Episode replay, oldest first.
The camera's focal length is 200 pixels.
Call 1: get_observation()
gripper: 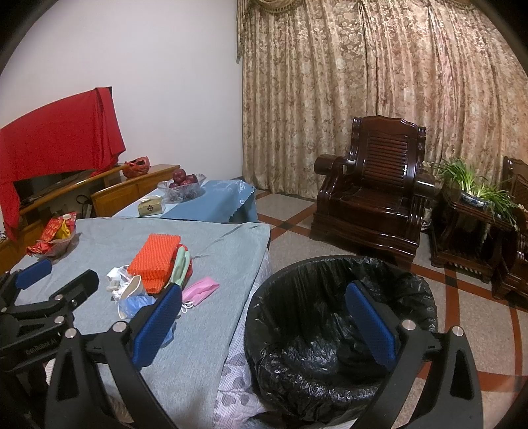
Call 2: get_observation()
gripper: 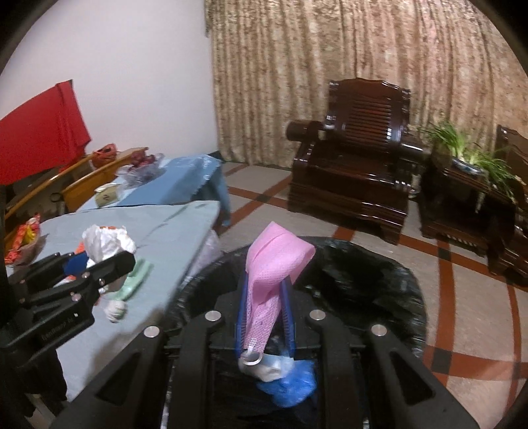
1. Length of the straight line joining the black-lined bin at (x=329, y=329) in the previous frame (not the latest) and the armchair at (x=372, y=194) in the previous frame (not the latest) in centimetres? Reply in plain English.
I get 130.6 centimeters.
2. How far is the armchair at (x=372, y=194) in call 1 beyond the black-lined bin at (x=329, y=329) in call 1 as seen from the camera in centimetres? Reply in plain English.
The armchair at (x=372, y=194) in call 1 is 99.5 centimeters farther back.
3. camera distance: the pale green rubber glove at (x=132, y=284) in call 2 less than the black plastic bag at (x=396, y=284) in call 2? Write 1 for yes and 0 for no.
0
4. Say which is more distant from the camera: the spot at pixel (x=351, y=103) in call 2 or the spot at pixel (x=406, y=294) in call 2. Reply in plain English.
It's the spot at pixel (x=351, y=103) in call 2.
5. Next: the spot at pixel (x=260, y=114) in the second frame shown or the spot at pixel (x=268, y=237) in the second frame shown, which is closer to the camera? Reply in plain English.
The nearer one is the spot at pixel (x=268, y=237) in the second frame shown.
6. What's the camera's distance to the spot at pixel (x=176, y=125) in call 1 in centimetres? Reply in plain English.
Its depth is about 185.2 centimeters.
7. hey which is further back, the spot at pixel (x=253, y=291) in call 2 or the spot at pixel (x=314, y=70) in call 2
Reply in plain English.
Farther: the spot at pixel (x=314, y=70) in call 2
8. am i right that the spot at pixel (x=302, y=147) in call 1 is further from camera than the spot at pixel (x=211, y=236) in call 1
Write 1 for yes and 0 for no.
1
